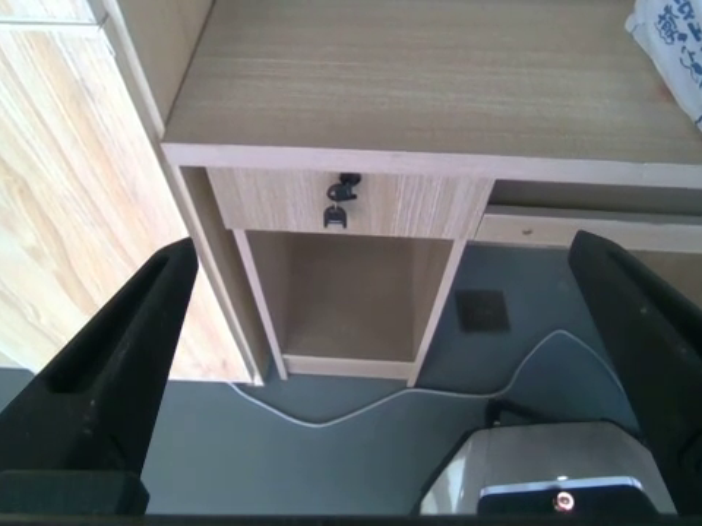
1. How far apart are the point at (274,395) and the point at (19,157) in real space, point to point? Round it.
about 69cm
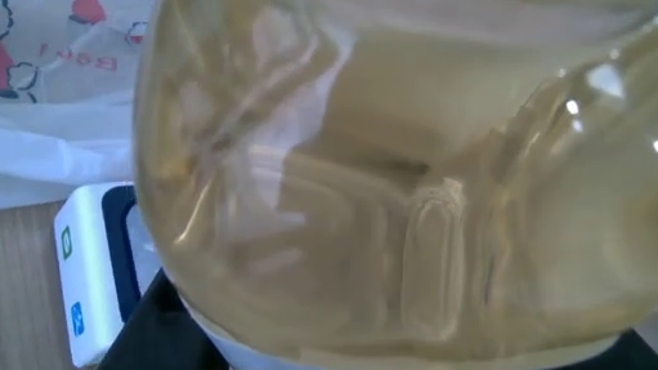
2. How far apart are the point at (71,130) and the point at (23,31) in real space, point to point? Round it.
about 9cm
